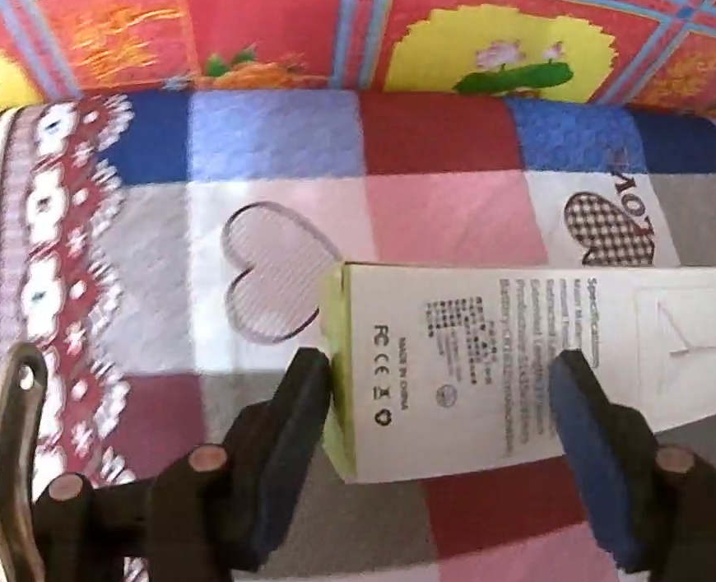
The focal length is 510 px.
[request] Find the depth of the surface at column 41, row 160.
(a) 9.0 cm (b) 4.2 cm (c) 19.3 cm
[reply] (c)
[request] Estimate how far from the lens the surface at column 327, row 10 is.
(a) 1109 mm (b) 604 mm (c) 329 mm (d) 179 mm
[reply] (d)
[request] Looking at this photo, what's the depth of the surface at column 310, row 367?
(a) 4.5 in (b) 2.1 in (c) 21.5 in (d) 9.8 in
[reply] (a)
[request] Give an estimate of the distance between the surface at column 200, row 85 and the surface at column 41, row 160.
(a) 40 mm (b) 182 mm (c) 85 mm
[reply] (c)
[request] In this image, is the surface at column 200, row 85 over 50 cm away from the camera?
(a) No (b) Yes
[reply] (a)
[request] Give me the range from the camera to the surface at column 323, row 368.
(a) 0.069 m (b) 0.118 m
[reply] (b)
